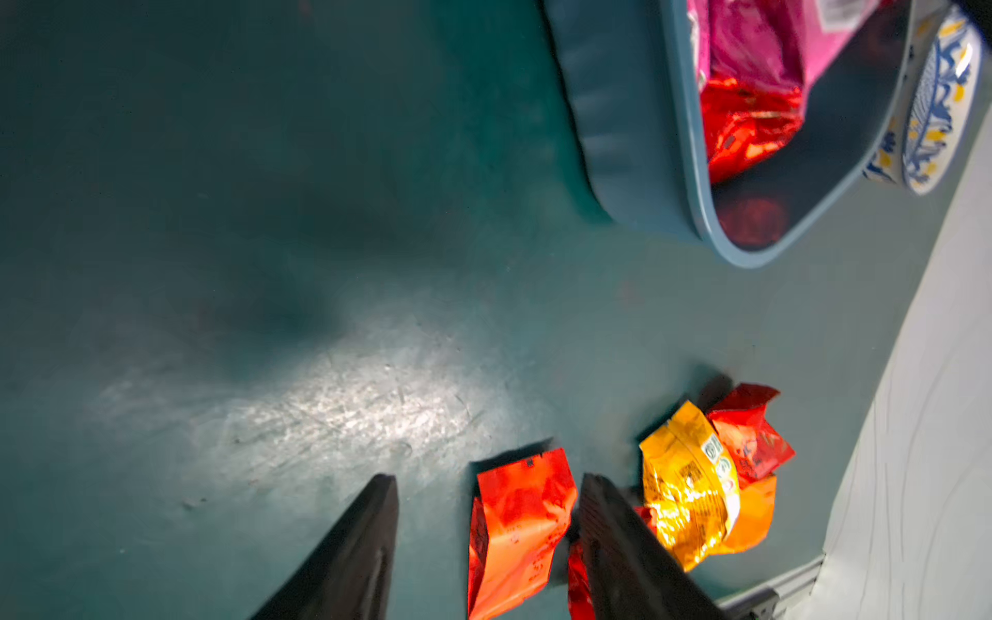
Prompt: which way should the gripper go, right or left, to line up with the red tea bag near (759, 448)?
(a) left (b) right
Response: b

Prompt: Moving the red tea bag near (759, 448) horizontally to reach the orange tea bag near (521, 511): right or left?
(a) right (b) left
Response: b

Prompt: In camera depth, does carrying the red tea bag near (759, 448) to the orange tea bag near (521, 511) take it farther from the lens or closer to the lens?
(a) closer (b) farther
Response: a

